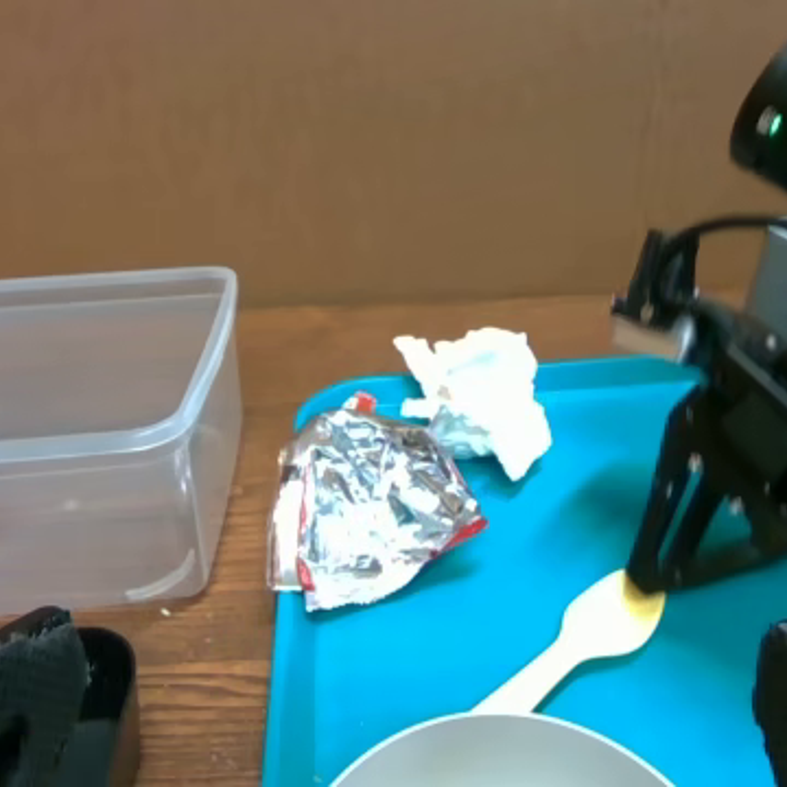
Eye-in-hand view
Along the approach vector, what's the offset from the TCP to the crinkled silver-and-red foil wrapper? ~7.6 in
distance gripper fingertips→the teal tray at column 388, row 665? ~8.2 in
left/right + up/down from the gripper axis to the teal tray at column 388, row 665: 0.6 in to the left, 6.1 in down
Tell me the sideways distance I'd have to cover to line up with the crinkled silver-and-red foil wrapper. 0.9 in to the left
